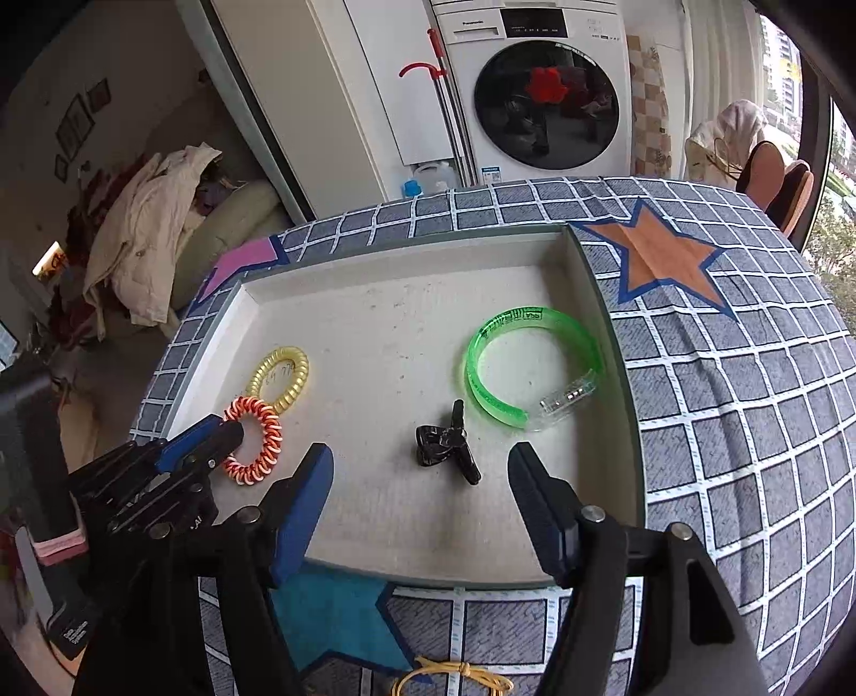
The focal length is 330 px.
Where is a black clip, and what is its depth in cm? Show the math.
Location: (438, 443)
Edges: (417, 454), (466, 442)
Size in the image = √((466 − 417)² + (454 − 442)²) = 50 px
Physical size ≈ 2.4 cm
Depth = focal length × physical size / size in the image = 330 × 2.4 / 50 = 15.8 cm
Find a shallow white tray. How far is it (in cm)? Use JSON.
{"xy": [384, 327], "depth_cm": 22.6}
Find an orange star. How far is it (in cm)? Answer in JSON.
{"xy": [658, 255], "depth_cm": 20.4}
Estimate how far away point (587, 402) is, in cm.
15.6
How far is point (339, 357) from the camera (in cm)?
22.2
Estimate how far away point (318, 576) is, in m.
0.142
